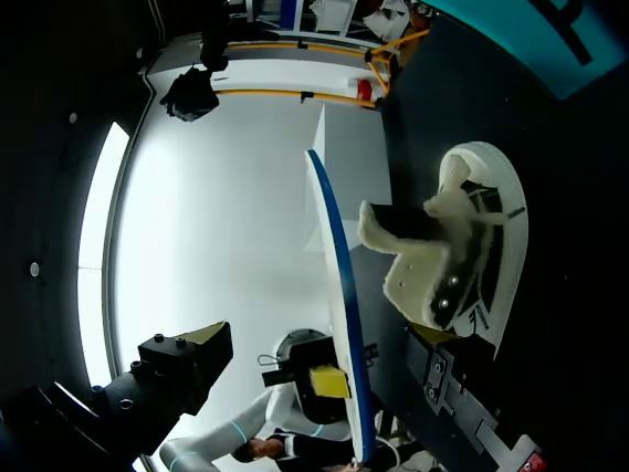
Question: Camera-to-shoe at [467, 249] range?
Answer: Roughly 15.3 centimetres.

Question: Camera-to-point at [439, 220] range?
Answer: Roughly 16.6 centimetres.

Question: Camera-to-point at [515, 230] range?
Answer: Roughly 13.6 centimetres.

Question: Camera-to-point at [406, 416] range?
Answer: Roughly 28.7 centimetres.

